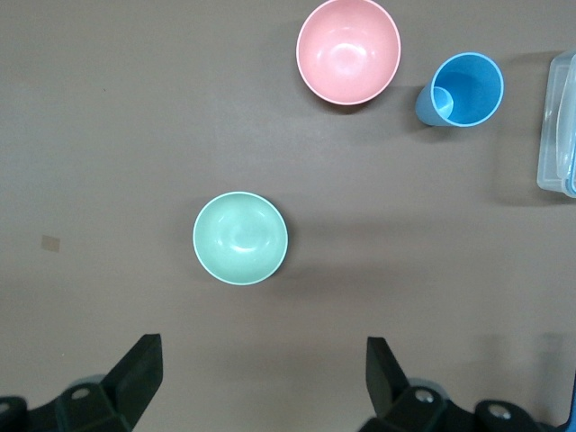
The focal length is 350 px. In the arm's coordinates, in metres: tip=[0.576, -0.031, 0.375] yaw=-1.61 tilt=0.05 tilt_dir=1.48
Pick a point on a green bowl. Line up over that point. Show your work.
Green bowl: pixel (240, 233)
Going straight down, the gripper lands at: (293, 228)
Gap right in the picture ≈ -0.082 m
Gap up in the picture ≈ -0.007 m
Picture right, in the arm's axes = (cos(yaw), sin(yaw)) = (cos(-1.61), sin(-1.61)) = (-0.039, -0.999)
Picture up, in the arm's axes = (-sin(yaw), cos(yaw)) = (0.999, -0.039)
Move = gap right * picture right + gap up * picture up = -0.082 * (-0.039, -0.999) + (-0.007) * (0.999, -0.039) = (-0.004, 0.082) m
Target = tip + move = (0.576, -0.031) + (-0.004, 0.082) = (0.572, 0.051) m
Distance to move = sqrt((-0.004)^2 + 0.082^2) = 0.082 m
Lined up to begin with (within 0.02 m)? 0.082 >= 0.02, so no
